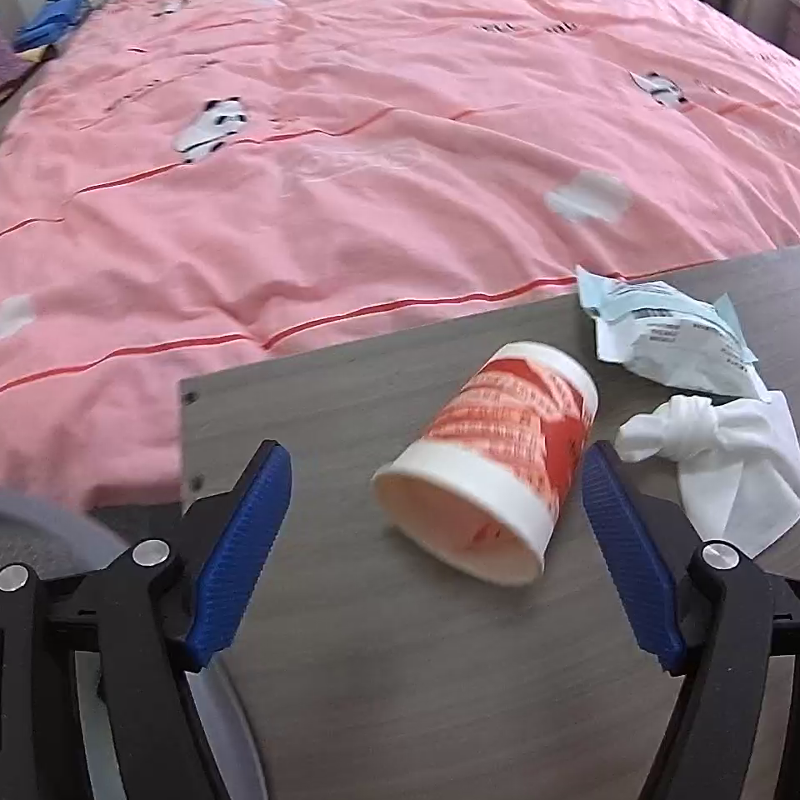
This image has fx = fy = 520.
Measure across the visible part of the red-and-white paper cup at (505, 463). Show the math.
Physical size ≈ 5.6 cm
Opposite edges: (447, 405), (557, 515)
Size in pixels = √((557 − 447)² + (515 − 405)²) = 156 px
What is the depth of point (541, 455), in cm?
17.2
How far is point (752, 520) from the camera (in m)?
0.203
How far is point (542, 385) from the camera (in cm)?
19.0
